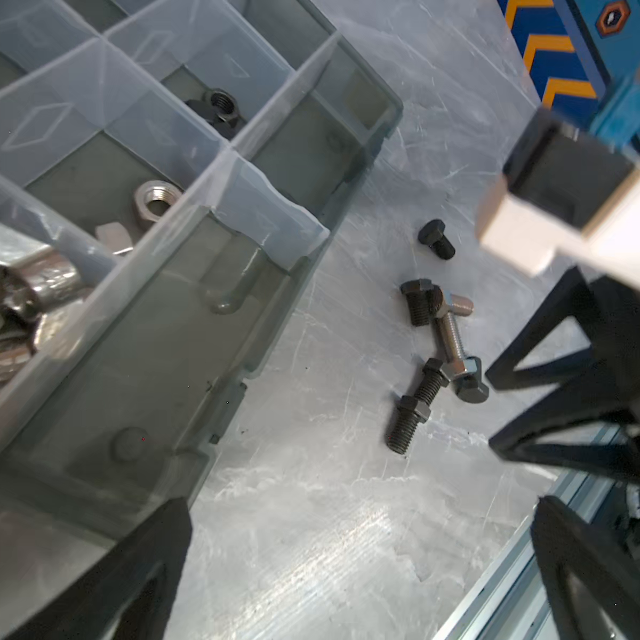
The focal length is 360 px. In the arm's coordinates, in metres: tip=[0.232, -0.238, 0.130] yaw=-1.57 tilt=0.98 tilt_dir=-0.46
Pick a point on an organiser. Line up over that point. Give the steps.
Organiser: pixel (40, 158)
Where the gripper would land: (234, 494)
Offset right in the image ≈ -0.110 m
Offset up in the image ≈ 0.138 m
Image right, in the arm's axes = (cos(yaw), sin(yaw)) = (cos(-1.57), sin(-1.57)) = (0.001, -1.000)
Image up, in the arm's axes = (-sin(yaw), cos(yaw)) = (1.000, 0.001)
Move = offset right × image right + offset up × image up = -0.110 × (0.001, -1.000) + 0.138 × (1.000, 0.001) = (0.138, 0.110) m
New position = tip + move = (0.232, -0.238) + (0.138, 0.110) = (0.370, -0.128) m
Distance to move = √(0.138² + 0.110²) = 0.176 m
Already lined up (within 0.02 m)? 0.176 ≥ 0.02, so no
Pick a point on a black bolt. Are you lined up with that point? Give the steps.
Black bolt: pixel (431, 236)
Where the gripper would land: (234, 494)
Offset right in the image ≈ 0.137 m
Offset up in the image ≈ 0.181 m
Image right, in the arm's axes = (cos(yaw), sin(yaw)) = (cos(-1.57), sin(-1.57)) = (0.001, -1.000)
Image up, in the arm's axes = (-sin(yaw), cos(yaw)) = (1.000, 0.001)
Move = offset right × image right + offset up × image up = 0.137 × (0.001, -1.000) + 0.181 × (1.000, 0.001) = (0.181, -0.137) m
New position = tip + move = (0.232, -0.238) + (0.181, -0.137) = (0.413, -0.375) m
Distance to move = √(0.181² + (-0.137)²) = 0.227 m
Lined up (within 0.02 m)? 0.227 ≥ 0.02, so no
